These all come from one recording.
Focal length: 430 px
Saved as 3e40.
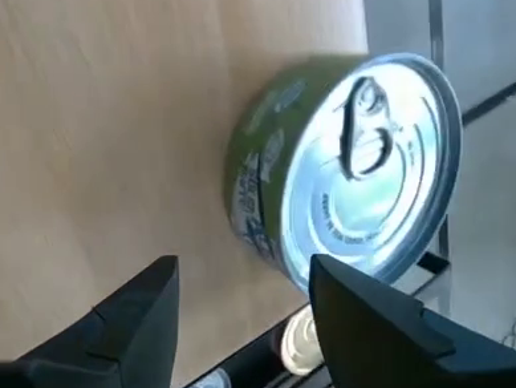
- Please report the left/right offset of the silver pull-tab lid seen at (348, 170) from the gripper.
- right: 3.4 cm
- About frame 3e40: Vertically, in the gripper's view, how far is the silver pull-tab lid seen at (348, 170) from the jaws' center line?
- up: 1.5 cm
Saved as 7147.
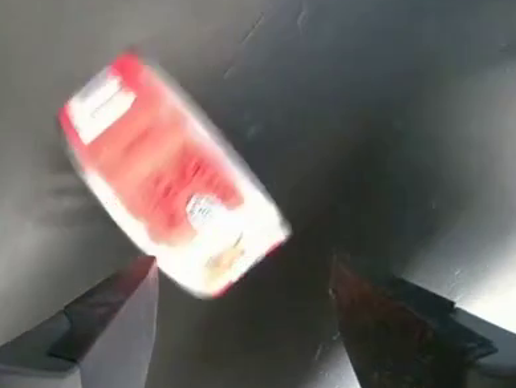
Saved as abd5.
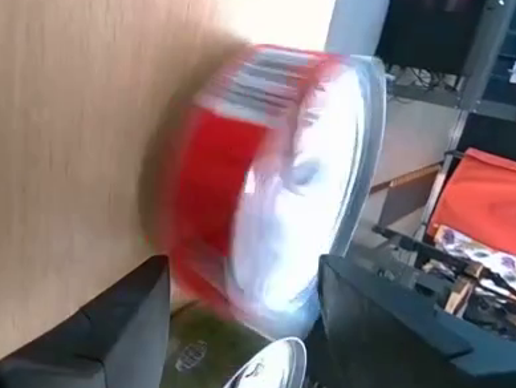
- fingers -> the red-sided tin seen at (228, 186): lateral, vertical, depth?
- left: 0.6 cm, up: 2.1 cm, forward: 0.4 cm
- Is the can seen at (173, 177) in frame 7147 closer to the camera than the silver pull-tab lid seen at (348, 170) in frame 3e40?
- yes
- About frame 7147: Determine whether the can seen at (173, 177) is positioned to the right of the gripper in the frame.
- no
